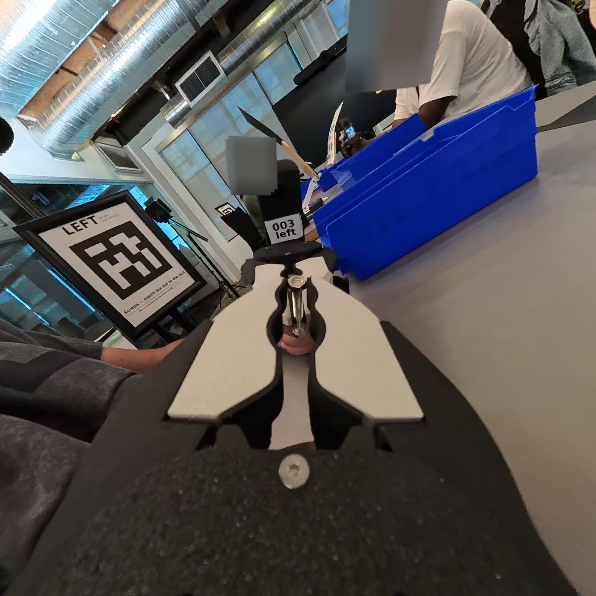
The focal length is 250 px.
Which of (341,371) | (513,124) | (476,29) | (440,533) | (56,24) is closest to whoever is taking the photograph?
(440,533)

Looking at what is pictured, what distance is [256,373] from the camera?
0.074 m

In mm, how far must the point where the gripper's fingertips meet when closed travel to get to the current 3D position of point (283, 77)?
5501

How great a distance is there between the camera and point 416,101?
3.918 feet

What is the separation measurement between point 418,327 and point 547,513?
146 millimetres

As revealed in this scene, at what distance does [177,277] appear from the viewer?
0.686 metres

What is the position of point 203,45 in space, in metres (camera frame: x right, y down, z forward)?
(-1.374, -3.664, 3.624)

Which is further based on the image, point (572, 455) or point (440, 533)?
point (572, 455)

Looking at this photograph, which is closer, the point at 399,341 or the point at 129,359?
the point at 399,341

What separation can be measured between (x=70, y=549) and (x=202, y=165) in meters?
5.616

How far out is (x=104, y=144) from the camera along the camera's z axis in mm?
3795

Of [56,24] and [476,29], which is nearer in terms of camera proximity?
[476,29]

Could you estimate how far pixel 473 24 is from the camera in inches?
35.67

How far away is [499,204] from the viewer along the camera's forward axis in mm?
332

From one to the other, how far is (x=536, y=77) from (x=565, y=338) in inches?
55.96

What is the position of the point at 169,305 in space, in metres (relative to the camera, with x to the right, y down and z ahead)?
(-0.336, 0.021, 0.654)

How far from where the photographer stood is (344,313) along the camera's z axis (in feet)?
0.324

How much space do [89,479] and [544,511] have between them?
0.171 m

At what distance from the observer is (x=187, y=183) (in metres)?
4.833

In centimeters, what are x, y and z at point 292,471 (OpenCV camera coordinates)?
(-0.1, 3.6, 5.2)

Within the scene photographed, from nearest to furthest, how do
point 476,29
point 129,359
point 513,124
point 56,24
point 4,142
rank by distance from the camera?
point 513,124
point 129,359
point 476,29
point 4,142
point 56,24

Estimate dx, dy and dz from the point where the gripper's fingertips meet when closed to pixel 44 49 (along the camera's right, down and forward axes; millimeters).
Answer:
(-2039, -1989, 1866)

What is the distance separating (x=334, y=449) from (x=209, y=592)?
173 mm

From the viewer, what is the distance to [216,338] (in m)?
0.086

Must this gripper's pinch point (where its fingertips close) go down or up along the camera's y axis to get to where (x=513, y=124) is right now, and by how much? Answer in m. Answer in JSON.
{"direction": "up", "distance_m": 0.196}

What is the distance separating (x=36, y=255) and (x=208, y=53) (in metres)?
3.492

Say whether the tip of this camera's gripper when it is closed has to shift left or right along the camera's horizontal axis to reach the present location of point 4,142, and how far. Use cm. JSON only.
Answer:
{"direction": "left", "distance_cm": 149.9}
